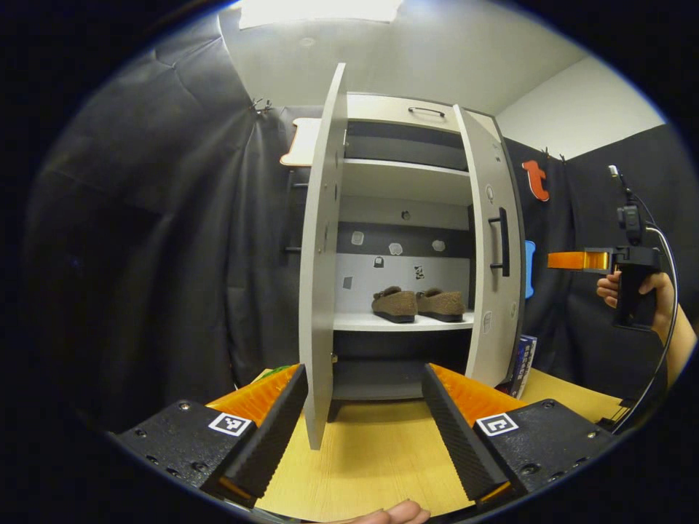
Input: Distance from camera: which is greater, the surface at (287, 376) or the shoe cabinet at (403, 248)?
Options: the surface at (287, 376) | the shoe cabinet at (403, 248)
Output: the shoe cabinet at (403, 248)
Input: How far would I have to move to get from the shoe cabinet at (403, 248) to the surface at (174, 287) in a straight line?
Options: 156.1 centimeters | 316.9 centimeters | 643.3 centimeters | 76.9 centimeters
Output: 76.9 centimeters
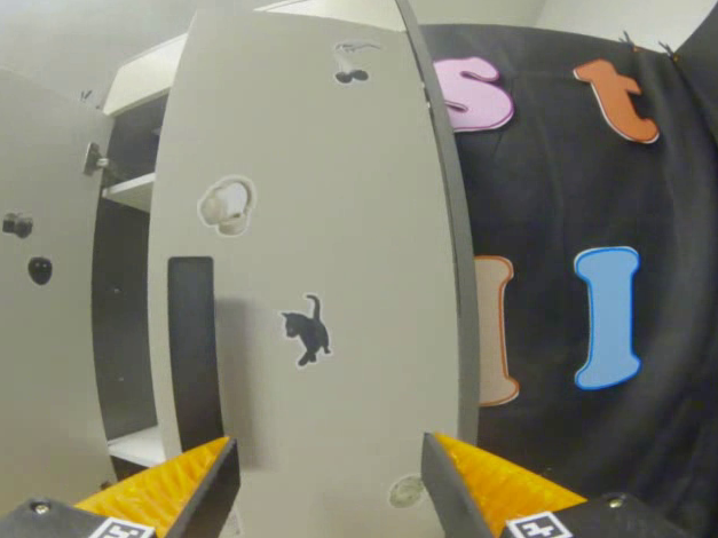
Input: How far would I have to move to get from the surface at (176, 46) to the cat sticker at (307, 331) in a straight line?
Options: 88.0 centimeters | 128.0 centimeters | 41.6 centimeters | 60.5 centimeters
Output: 60.5 centimeters
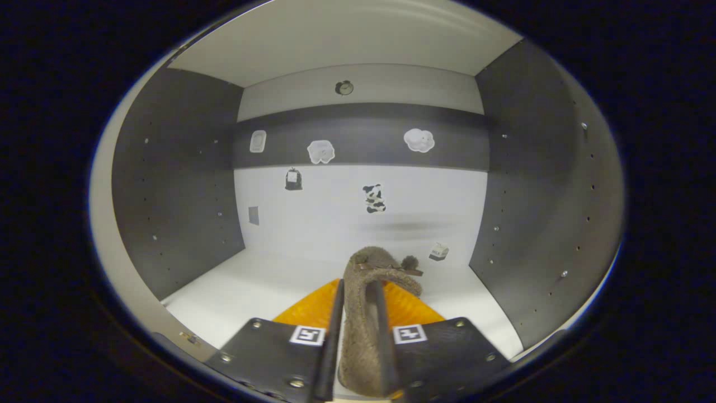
Input: How far would I have to move to get from the surface at (334, 340) to the back wall at (358, 207) in a straight line?
Options: 168.1 centimeters | 47.9 centimeters | 89.7 centimeters | 25.6 centimeters
Output: 25.6 centimeters
